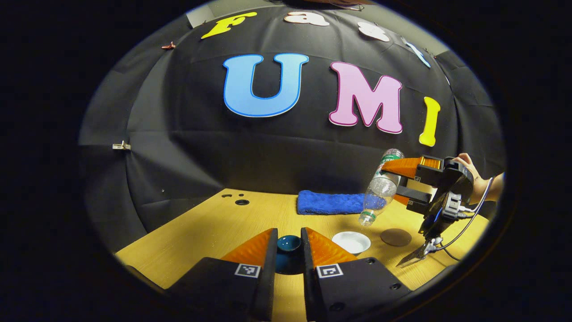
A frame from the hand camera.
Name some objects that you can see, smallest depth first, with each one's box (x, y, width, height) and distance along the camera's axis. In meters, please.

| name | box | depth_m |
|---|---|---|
| white bowl | [332, 231, 39, 24] | 0.215 |
| pink letter M | [329, 62, 73, 72] | 0.403 |
| blue letter U | [223, 53, 86, 64] | 0.422 |
| blue towel | [297, 190, 67, 25] | 0.478 |

